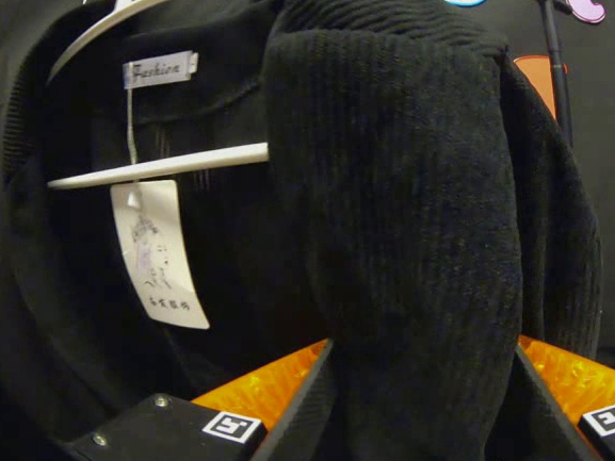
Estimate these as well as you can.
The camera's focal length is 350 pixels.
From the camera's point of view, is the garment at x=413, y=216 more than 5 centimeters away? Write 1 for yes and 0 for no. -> 1
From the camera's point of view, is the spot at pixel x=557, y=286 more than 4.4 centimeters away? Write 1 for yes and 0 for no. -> 1
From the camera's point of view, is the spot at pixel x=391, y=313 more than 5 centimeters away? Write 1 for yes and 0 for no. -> 1
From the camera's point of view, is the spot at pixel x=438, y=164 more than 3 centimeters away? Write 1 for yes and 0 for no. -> 1
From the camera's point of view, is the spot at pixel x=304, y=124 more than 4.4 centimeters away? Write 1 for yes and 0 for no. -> 1
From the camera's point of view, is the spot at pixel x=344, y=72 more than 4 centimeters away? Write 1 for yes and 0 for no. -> 1
